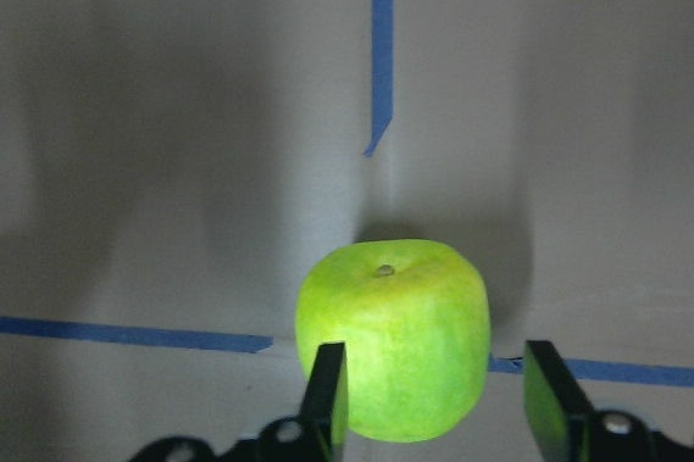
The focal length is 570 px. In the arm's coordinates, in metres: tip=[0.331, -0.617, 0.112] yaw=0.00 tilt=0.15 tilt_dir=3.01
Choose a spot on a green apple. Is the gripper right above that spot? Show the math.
Green apple: at (405, 302)
Going straight down, the gripper lands at: (445, 308)
Gap right in the image ≈ -0.014 m
Gap up in the image ≈ 0.003 m
Image right, in the arm's axes = (cos(yaw), sin(yaw)) = (cos(0.00), sin(0.00)) = (1.000, 0.000)
Image up, in the arm's axes = (-sin(yaw), cos(yaw)) = (0.000, 1.000)
Move = gap right × image right + gap up × image up = -0.014 × (1.000, 0.000) + 0.003 × (0.000, 1.000) = (-0.014, 0.003) m
New position = tip + move = (0.331, -0.617) + (-0.014, 0.003) = (0.317, -0.614) m
Distance to move = √((-0.014)² + 0.003²) = 0.014 m
Lined up (within 0.02 m)? 0.014 < 0.02, so yes
